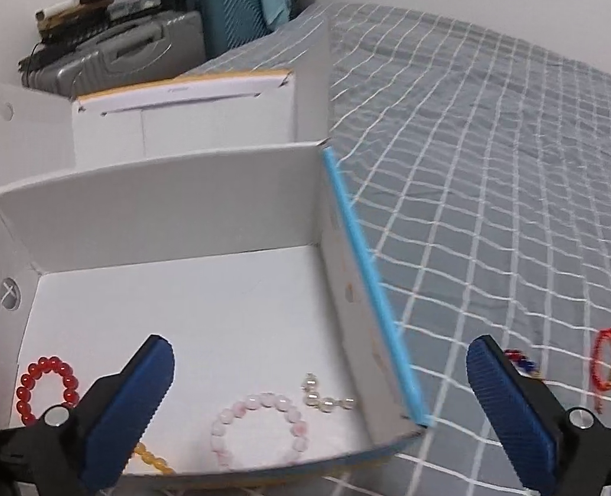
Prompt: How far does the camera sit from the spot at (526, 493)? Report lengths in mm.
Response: Approximately 197 mm

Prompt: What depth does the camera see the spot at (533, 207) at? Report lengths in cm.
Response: Approximately 42.8 cm

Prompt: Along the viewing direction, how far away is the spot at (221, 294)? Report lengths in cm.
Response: Approximately 33.4 cm

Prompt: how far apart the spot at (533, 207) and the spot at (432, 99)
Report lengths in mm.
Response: Approximately 335 mm

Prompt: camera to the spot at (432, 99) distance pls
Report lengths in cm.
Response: Approximately 65.3 cm

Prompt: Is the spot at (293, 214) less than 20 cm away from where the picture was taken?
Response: No

